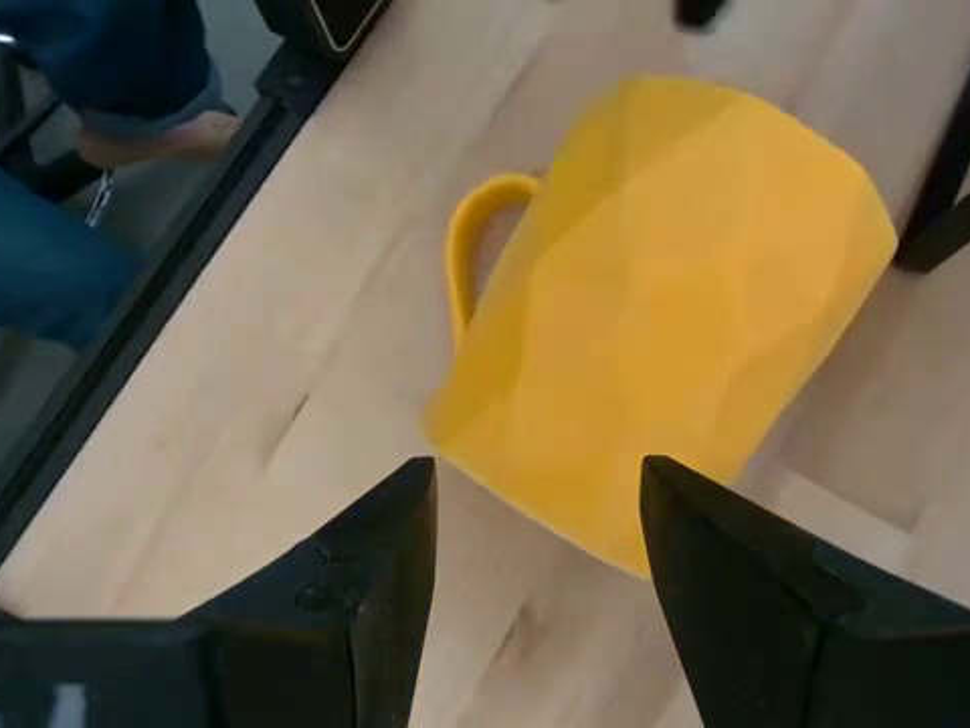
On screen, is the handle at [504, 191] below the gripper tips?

no

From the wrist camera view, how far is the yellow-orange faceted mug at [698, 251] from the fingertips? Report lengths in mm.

57 mm

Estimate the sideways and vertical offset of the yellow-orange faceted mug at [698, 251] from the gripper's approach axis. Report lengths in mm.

right by 31 mm and up by 31 mm

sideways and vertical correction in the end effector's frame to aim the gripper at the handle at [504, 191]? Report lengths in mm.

left by 6 mm and up by 34 mm

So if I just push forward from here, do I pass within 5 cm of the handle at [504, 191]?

yes

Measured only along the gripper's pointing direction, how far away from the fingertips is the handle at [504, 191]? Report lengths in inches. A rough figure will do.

5 in

